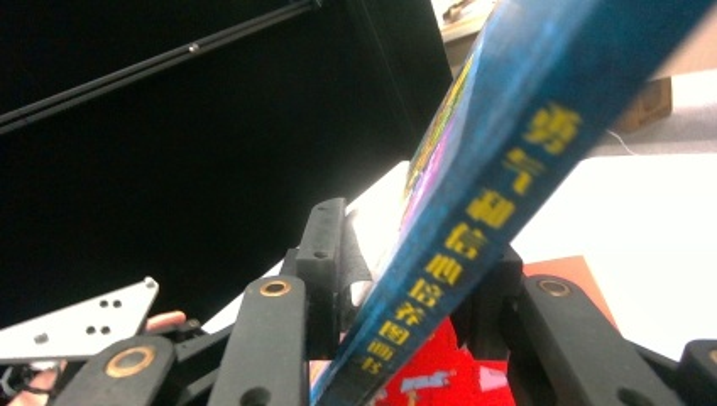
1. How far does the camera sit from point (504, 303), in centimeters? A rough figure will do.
~8cm
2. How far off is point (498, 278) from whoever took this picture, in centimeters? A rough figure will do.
~7cm
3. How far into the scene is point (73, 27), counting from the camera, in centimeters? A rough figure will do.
~94cm
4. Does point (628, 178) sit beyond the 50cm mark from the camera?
no
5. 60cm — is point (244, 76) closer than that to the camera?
no
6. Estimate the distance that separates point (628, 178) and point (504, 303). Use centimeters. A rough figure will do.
~40cm
